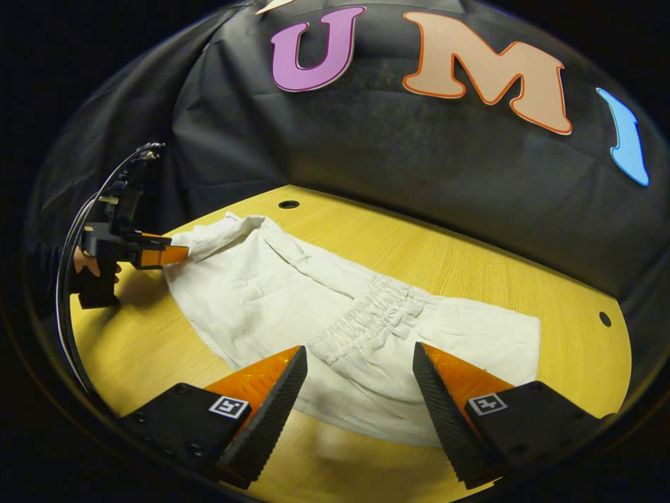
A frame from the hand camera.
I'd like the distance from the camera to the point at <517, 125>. Roughly 244 mm.
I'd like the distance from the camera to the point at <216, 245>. Roughly 361 mm.
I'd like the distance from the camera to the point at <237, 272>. Roughly 313 mm.
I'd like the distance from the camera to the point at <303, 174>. Roughly 603 mm.
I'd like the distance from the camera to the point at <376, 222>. Roughly 514 mm.
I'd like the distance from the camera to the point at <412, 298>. Roughly 265 mm.
